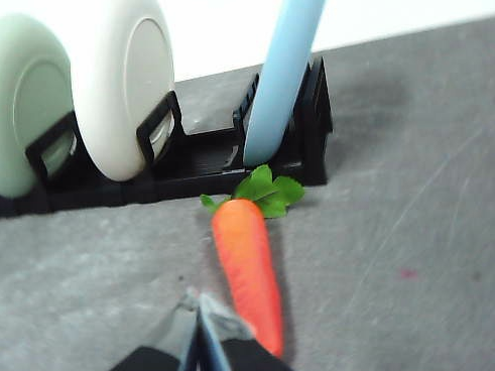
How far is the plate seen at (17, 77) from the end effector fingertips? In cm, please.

approx. 38.4 centimetres

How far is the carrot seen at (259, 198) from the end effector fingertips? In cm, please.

approx. 24.7 centimetres

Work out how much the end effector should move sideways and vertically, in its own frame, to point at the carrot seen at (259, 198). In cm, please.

5.0 centimetres right, 4.8 centimetres down

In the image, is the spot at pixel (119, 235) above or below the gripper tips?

above

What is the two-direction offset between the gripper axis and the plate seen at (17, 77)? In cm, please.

17.3 centimetres left, 3.9 centimetres up

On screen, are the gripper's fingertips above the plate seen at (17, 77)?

no

